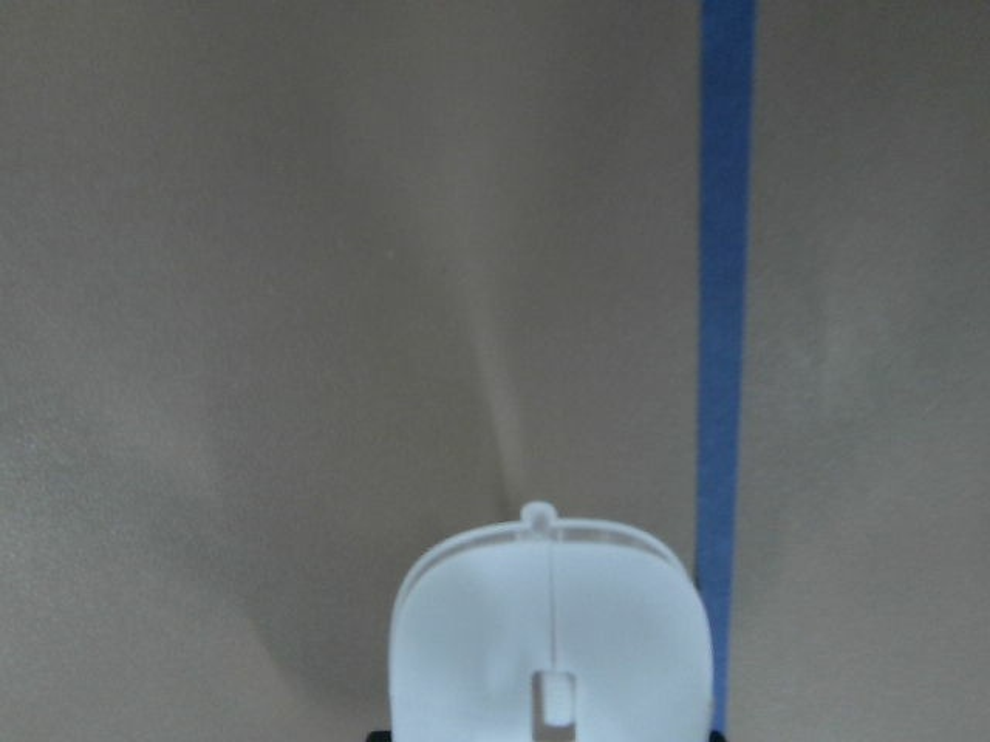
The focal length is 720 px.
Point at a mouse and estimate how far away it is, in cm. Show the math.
Position in the image: (545, 626)
Endpoints: (392, 622), (707, 622)
Apparent size = 707 - 392 = 315 px
Actual size ≈ 5.6 cm
Depth = focal length · actual size / apparent size = 720 · 5.6 / 315 = 12.8 cm
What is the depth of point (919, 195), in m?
0.146
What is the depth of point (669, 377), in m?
0.159
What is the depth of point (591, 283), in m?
0.148
